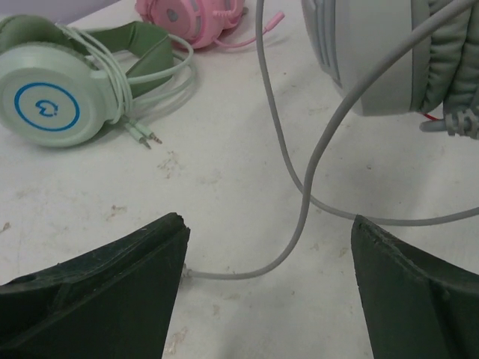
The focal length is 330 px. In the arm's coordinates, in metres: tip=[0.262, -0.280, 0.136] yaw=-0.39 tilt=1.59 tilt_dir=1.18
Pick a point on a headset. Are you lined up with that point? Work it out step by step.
Headset: at (59, 87)
Where the gripper would land if lowered vertically: (267, 312)
Offset right in the image: about -0.199 m
Offset up in the image: about 0.174 m
Image right, in the arm's axes = (cos(yaw), sin(yaw)) = (cos(-0.39), sin(-0.39)) = (0.925, -0.380)
Image up, in the arm's axes = (-sin(yaw), cos(yaw)) = (0.380, 0.925)
Move = offset right * image right + offset up * image up = -0.199 * (0.925, -0.380) + 0.174 * (0.380, 0.925) = (-0.118, 0.237) m
New position = tip + move = (0.262, -0.280) + (-0.118, 0.237) = (0.144, -0.043) m
Distance to move = sqrt((-0.118)^2 + 0.237^2) = 0.265 m
Lined up (within 0.02 m)? 0.265 >= 0.02, so no
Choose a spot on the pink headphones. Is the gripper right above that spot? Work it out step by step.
Pink headphones: at (195, 19)
Where the gripper would land if lowered vertically: (267, 312)
Offset right in the image: about -0.103 m
Offset up in the image: about 0.345 m
Image right, in the arm's axes = (cos(yaw), sin(yaw)) = (cos(-0.39), sin(-0.39)) = (0.925, -0.380)
Image up, in the arm's axes = (-sin(yaw), cos(yaw)) = (0.380, 0.925)
Move = offset right * image right + offset up * image up = -0.103 * (0.925, -0.380) + 0.345 * (0.380, 0.925) = (0.036, 0.358) m
New position = tip + move = (0.262, -0.280) + (0.036, 0.358) = (0.298, 0.078) m
Distance to move = sqrt(0.036^2 + 0.358^2) = 0.360 m
Lined up (within 0.02 m)? 0.360 >= 0.02, so no
